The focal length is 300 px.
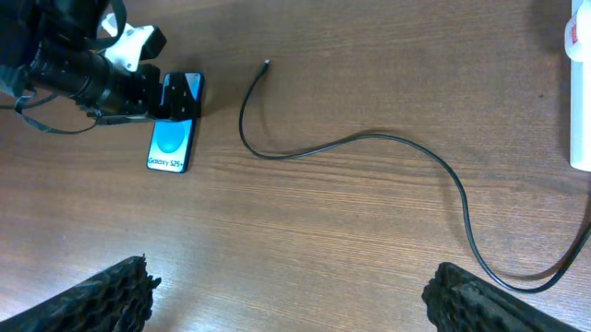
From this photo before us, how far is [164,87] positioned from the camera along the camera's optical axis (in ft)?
1.275

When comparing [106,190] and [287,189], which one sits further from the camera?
[106,190]

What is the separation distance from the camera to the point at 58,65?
0.280 metres

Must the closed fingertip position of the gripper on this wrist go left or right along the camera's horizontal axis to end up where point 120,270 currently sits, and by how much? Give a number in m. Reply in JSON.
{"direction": "left", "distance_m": 0.047}

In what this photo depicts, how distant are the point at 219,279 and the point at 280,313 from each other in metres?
0.095

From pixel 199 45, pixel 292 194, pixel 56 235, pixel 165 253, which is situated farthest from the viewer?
pixel 56 235

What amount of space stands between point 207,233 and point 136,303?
0.346 metres

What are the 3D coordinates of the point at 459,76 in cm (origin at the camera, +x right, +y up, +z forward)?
(19.3, 10.3, 34.5)

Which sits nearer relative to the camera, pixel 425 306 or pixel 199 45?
pixel 425 306

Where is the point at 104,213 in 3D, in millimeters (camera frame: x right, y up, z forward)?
(-311, -80, 492)

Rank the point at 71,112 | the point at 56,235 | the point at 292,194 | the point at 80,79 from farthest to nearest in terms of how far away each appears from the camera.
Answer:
the point at 71,112, the point at 56,235, the point at 292,194, the point at 80,79

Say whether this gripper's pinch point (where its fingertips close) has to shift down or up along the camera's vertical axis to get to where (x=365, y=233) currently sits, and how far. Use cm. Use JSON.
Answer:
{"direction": "down", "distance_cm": 4.6}

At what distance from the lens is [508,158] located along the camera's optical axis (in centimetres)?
31.6

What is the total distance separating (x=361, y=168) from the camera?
1.199ft

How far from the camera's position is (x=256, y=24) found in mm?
452

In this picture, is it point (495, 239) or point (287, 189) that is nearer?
point (495, 239)

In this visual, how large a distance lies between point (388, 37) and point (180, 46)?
332mm

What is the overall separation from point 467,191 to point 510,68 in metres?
0.145

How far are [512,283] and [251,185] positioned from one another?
1.027ft

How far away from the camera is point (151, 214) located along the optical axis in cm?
45.9

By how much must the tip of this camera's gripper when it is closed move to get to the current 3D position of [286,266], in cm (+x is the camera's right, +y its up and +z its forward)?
(-0.7, -9.3, 28.2)

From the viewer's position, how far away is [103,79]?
12.70 inches

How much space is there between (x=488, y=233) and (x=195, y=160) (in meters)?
0.385

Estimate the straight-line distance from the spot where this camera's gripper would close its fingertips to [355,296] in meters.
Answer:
0.285

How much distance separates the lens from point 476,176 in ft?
1.059

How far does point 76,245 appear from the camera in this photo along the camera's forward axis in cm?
50.3

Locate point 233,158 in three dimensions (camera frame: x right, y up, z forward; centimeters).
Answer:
(-8.5, 1.0, 42.7)
